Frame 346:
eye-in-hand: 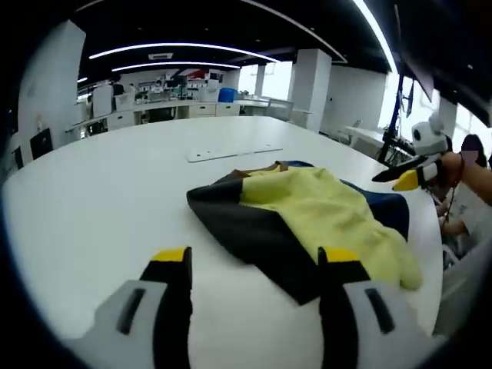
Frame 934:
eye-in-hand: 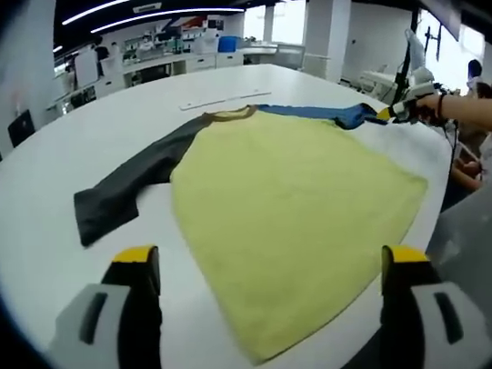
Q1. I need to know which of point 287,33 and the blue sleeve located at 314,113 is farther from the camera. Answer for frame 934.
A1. Point 287,33.

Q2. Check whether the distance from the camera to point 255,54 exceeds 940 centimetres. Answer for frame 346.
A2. No.

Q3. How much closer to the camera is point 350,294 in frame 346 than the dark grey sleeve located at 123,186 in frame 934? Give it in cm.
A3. 18.4 centimetres.

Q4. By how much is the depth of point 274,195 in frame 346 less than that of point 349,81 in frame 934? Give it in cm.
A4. 365.3 centimetres.

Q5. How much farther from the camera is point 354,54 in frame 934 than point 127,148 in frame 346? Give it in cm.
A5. 310.8 centimetres.

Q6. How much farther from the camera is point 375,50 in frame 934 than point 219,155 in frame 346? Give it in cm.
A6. 258.2 centimetres.

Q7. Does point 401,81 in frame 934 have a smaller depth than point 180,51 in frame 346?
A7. Yes.

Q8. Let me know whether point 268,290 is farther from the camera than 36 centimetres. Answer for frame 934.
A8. No.

